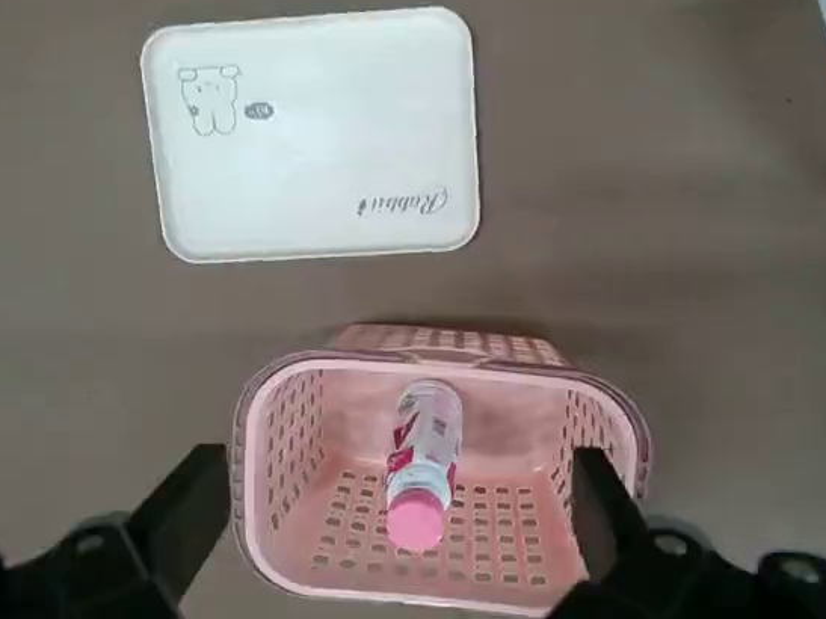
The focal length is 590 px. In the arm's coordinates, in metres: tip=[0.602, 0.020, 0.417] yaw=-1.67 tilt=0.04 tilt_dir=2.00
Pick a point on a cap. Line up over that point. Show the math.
Cap: pixel (417, 514)
Where the gripper would land: (447, 254)
Error right in the picture ≈ -0.014 m
Error up in the picture ≈ -0.150 m
Picture right, in the arm's axes = (cos(yaw), sin(yaw)) = (cos(-1.67), sin(-1.67)) = (-0.099, -0.995)
Picture up, in the arm's axes = (-sin(yaw), cos(yaw)) = (0.995, -0.099)
Move = error right × picture right + error up × picture up = -0.014 × (-0.099, -0.995) + (-0.150) × (0.995, -0.099) = (-0.148, 0.029) m
New position = tip + move = (0.602, 0.020) + (-0.148, 0.029) = (0.454, 0.049) m
Length of the move = √((-0.148)² + 0.029²) = 0.151 m
Lined up already (within 0.02 m)? 0.151 ≥ 0.02, so no
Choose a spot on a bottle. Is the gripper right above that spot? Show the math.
Bottle: pixel (426, 437)
Where the gripper would land: (447, 254)
Error right in the picture ≈ -0.012 m
Error up in the picture ≈ -0.129 m
Picture right, in the arm's axes = (cos(yaw), sin(yaw)) = (cos(-1.67), sin(-1.67)) = (-0.099, -0.995)
Picture up, in the arm's axes = (-sin(yaw), cos(yaw)) = (0.995, -0.099)
Move = error right × picture right + error up × picture up = -0.012 × (-0.099, -0.995) + (-0.129) × (0.995, -0.099) = (-0.127, 0.025) m
New position = tip + move = (0.602, 0.020) + (-0.127, 0.025) = (0.475, 0.045) m
Length of the move = √((-0.127)² + 0.025²) = 0.129 m
Lined up (within 0.02 m)? 0.129 ≥ 0.02, so no
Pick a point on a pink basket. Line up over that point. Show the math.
Pink basket: pixel (313, 421)
Where the gripper would land: (447, 254)
Error right in the picture ≈ -0.127 m
Error up in the picture ≈ -0.158 m
Picture right, in the arm's axes = (cos(yaw), sin(yaw)) = (cos(-1.67), sin(-1.67)) = (-0.099, -0.995)
Picture up, in the arm's axes = (-sin(yaw), cos(yaw)) = (0.995, -0.099)
Move = error right × picture right + error up × picture up = -0.127 × (-0.099, -0.995) + (-0.158) × (0.995, -0.099) = (-0.145, 0.142) m
New position = tip + move = (0.602, 0.020) + (-0.145, 0.142) = (0.457, 0.162) m
Length of the move = √((-0.145)² + 0.142²) = 0.203 m
Lined up already (within 0.02 m)? 0.203 ≥ 0.02, so no
